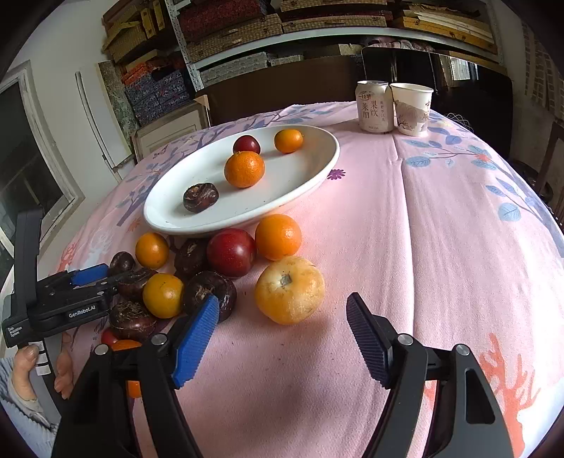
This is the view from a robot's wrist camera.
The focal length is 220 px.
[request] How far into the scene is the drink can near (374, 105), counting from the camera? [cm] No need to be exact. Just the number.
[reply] 28
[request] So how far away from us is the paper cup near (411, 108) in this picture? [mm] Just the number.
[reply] 244
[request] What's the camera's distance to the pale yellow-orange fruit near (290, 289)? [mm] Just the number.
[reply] 119
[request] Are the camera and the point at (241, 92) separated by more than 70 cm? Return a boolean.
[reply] true
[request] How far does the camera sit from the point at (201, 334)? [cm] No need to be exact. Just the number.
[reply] 9
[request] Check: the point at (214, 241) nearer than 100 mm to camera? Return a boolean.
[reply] false
